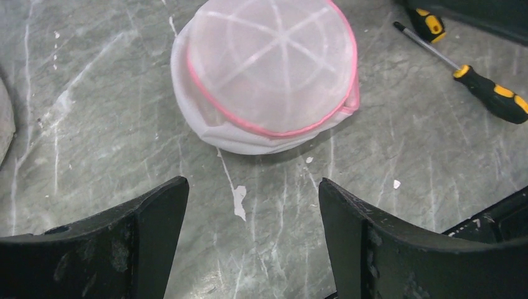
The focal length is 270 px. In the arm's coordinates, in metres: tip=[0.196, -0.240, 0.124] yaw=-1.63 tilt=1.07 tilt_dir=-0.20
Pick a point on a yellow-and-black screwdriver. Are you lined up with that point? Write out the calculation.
Yellow-and-black screwdriver: pixel (505, 104)
Going straight down, the gripper lands at: (227, 188)
Offset right in the picture ≈ 0.323 m
Offset up in the picture ≈ 0.105 m
Picture right, in the arm's axes = (cos(yaw), sin(yaw)) = (cos(-1.63), sin(-1.63)) = (-0.059, -0.998)
Picture up, in the arm's axes = (-sin(yaw), cos(yaw)) = (0.998, -0.059)
Move = offset right × picture right + offset up × picture up = 0.323 × (-0.059, -0.998) + 0.105 × (0.998, -0.059) = (0.086, -0.329) m
New position = tip + move = (0.196, -0.240) + (0.086, -0.329) = (0.282, -0.569) m
Distance to move = √(0.086² + (-0.329)²) = 0.340 m
Lined up (within 0.02 m)? 0.340 ≥ 0.02, so no
